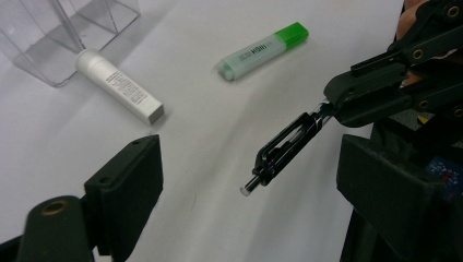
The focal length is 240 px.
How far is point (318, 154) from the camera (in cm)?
22.5
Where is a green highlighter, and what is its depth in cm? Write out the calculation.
Pixel: (258, 52)
Opposite edges: (258, 42), (268, 60)
Apparent size = √((268 - 258)² + (60 - 42)²) = 21 px
Physical size ≈ 2.3 cm
Distance = focal length × physical size / apparent size = 240 × 2.3 / 21 = 26.3 cm
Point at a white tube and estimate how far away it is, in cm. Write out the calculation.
Pixel: (97, 68)
Opposite edges: (79, 54), (158, 117)
Apparent size = √((158 - 79)² + (117 - 54)²) = 101 px
Physical size ≈ 9.3 cm
Distance = focal length × physical size / apparent size = 240 × 9.3 / 101 = 22.1 cm
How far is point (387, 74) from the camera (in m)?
0.13
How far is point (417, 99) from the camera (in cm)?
13.4
